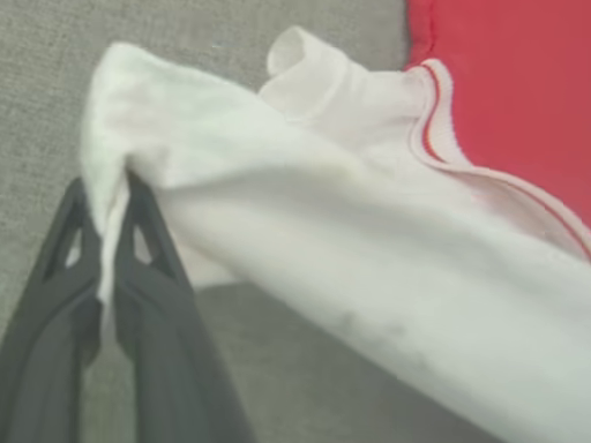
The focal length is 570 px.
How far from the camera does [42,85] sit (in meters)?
0.151

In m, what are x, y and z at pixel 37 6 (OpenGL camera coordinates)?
(-0.081, 0.069, -0.163)

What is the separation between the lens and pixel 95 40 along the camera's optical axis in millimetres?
165

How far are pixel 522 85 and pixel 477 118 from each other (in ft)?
0.103

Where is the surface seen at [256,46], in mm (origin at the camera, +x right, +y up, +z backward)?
(-12, 59, -188)

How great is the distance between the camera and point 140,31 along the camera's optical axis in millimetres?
173

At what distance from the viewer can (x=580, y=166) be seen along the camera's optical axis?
21.3cm

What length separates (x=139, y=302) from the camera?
0.071 meters

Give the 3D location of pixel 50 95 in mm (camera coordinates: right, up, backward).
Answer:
(-69, 36, -150)

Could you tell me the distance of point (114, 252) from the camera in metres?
0.078

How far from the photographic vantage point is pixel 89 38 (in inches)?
6.49

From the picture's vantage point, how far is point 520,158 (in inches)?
8.01

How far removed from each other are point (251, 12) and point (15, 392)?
0.166 m

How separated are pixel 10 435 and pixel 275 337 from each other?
0.100 metres

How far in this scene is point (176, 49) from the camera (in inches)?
6.90

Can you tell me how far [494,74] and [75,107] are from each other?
14.9 centimetres

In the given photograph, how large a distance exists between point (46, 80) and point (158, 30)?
0.140ft

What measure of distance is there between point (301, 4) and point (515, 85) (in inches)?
3.15
